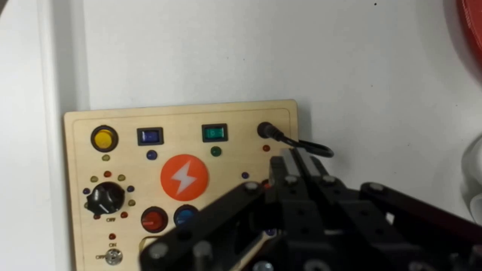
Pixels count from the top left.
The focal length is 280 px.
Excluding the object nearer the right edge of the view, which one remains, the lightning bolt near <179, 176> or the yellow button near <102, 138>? The yellow button.
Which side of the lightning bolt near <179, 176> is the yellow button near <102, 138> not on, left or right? Right.
